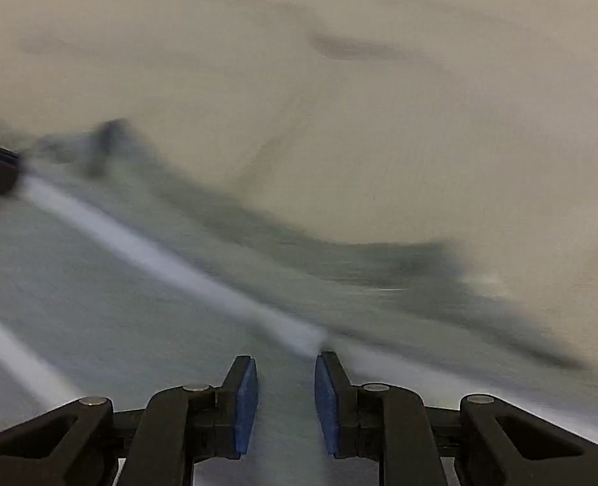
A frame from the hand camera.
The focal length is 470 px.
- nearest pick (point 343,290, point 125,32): point 343,290
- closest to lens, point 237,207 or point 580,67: point 237,207
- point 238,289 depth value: 0.159 metres
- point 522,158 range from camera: 0.174 metres
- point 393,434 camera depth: 0.076 metres
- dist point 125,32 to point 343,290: 0.216 metres
